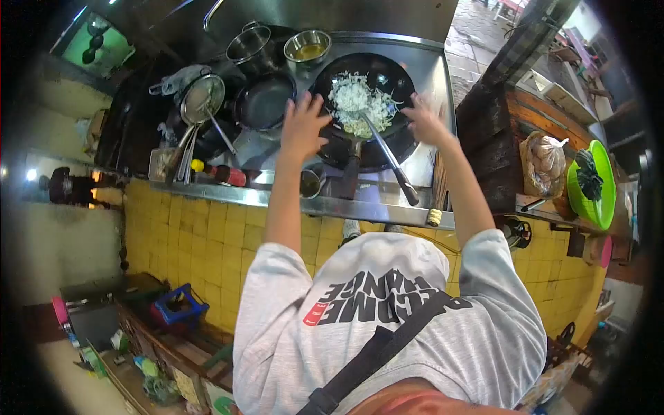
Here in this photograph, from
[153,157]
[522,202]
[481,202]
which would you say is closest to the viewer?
[481,202]

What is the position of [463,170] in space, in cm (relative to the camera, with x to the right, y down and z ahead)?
(25.3, -6.4, 33.5)

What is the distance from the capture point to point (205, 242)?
1.555 metres

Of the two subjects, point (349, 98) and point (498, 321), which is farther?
point (349, 98)

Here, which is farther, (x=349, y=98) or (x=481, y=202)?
(x=349, y=98)

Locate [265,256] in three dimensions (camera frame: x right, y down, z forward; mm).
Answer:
(-107, 88, 348)

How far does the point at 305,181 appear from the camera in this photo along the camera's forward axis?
2.460 ft

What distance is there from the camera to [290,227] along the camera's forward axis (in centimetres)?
39.1

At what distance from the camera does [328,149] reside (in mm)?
725

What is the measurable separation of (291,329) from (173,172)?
0.839m

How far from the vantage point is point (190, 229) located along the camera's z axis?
1.628m

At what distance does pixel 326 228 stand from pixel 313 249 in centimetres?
17.8

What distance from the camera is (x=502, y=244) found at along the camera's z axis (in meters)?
0.266

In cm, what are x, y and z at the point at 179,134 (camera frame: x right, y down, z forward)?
(-68.9, -32.9, 77.5)

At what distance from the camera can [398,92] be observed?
2.095 feet

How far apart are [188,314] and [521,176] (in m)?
2.198

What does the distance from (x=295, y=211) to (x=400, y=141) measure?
0.452 meters

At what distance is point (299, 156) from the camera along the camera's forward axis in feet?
1.245

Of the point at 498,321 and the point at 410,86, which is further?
the point at 410,86

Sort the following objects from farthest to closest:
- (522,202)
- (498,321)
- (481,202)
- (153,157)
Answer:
1. (153,157)
2. (522,202)
3. (481,202)
4. (498,321)

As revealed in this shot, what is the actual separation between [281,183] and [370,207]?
391 millimetres

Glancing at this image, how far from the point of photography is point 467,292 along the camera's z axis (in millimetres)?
277

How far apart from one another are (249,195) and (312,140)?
1.733 ft
